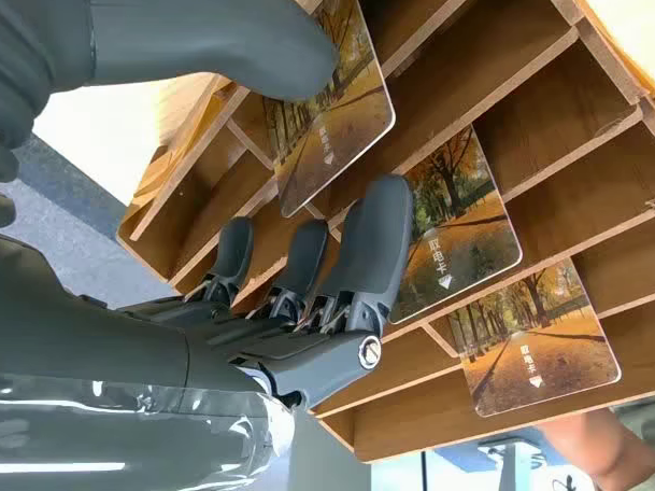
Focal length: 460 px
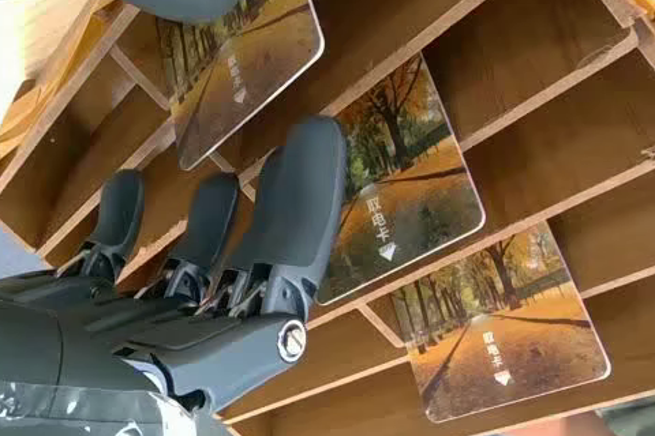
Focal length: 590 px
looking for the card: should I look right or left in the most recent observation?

right

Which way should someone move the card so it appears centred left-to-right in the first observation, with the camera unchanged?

left

